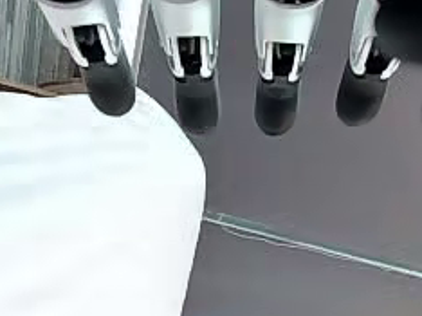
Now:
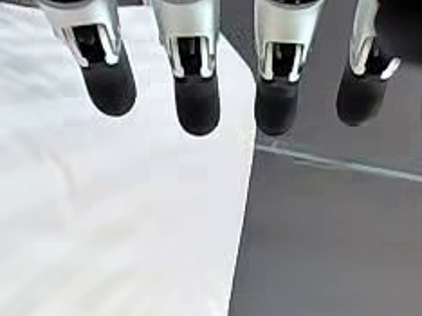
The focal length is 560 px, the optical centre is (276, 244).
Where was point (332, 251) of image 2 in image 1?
out of view
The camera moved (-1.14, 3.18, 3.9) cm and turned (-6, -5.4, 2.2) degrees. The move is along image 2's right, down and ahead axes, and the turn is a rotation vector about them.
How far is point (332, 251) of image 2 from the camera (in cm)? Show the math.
Same point in image 1: out of view, so can't triangulate
Depth by eye ≈ 203.2 cm
